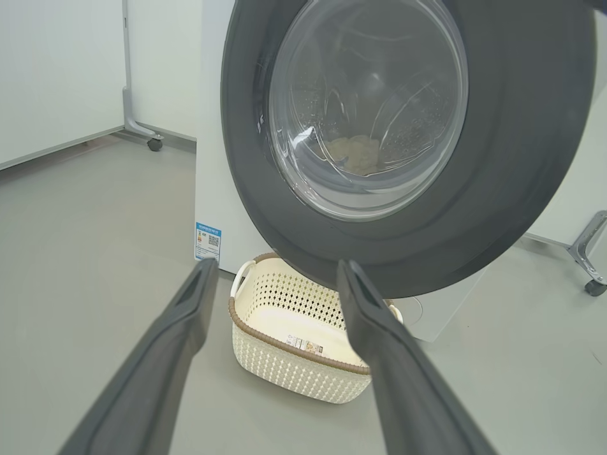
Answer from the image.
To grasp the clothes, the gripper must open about 0.058 metres.
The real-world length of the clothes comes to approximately 0.106 metres.
